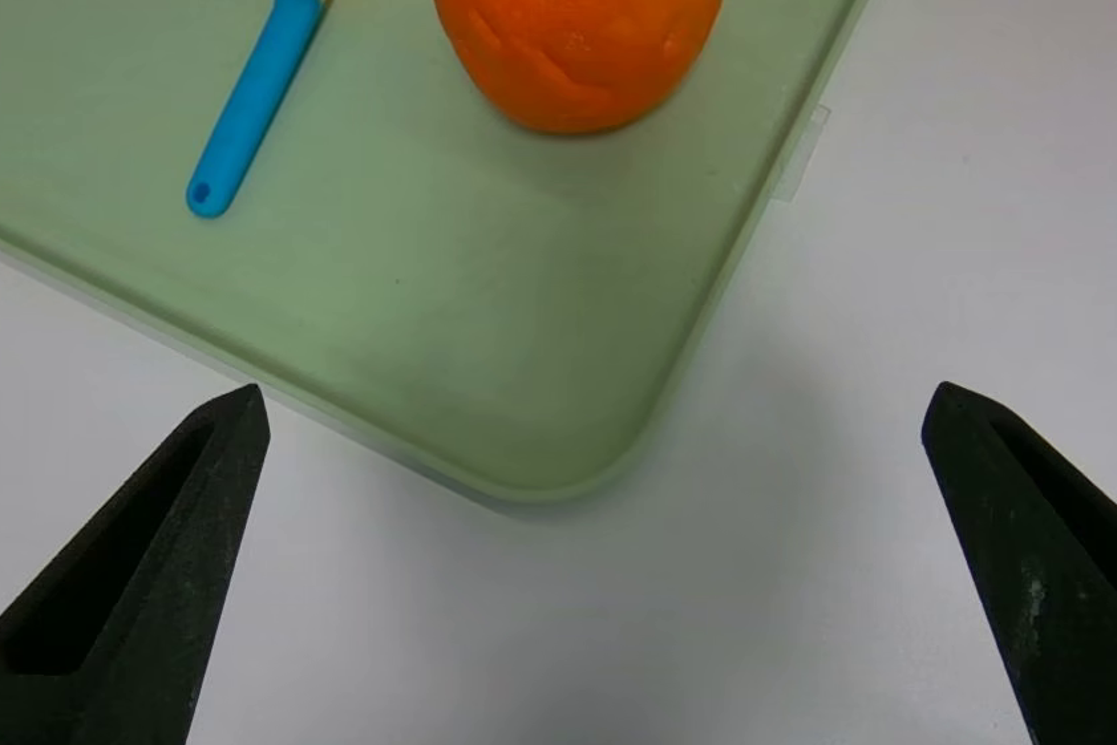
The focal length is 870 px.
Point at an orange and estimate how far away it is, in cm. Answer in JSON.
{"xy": [579, 36], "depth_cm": 19.5}
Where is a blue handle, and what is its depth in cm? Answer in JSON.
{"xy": [237, 136], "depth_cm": 26.2}
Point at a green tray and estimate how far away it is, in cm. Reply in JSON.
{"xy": [454, 272], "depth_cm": 24.9}
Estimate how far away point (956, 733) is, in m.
0.20
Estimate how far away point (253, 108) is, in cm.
26.3
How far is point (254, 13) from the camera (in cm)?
28.0
